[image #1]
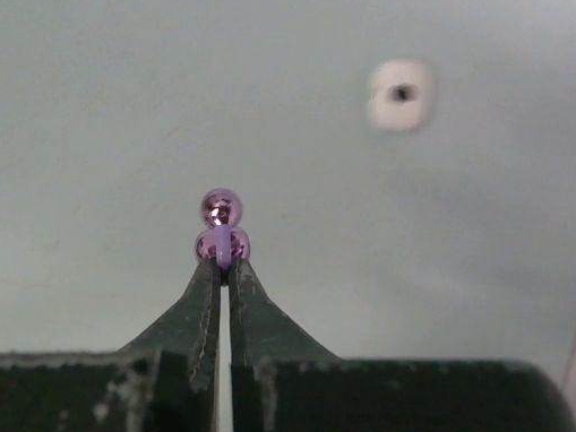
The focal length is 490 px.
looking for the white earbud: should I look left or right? right
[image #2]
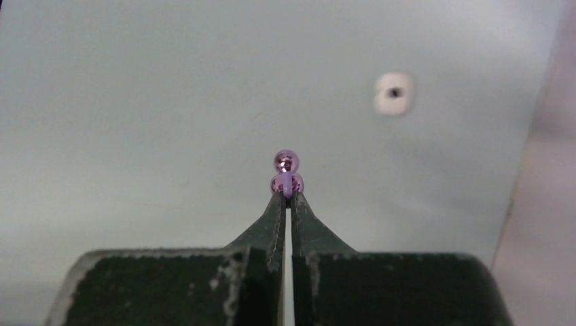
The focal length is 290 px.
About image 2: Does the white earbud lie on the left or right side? right
